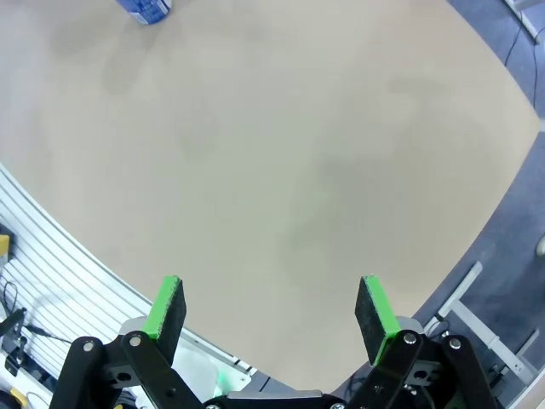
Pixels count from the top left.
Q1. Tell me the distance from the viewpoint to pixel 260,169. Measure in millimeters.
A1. 367 millimeters

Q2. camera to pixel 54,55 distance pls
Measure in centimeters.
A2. 33.1 centimeters

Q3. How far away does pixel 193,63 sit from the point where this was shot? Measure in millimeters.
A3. 341 millimeters

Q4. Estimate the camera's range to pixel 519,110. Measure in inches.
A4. 13.9 inches

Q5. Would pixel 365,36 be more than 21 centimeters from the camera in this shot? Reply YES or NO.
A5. YES

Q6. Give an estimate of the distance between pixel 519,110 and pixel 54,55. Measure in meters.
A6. 0.708 meters

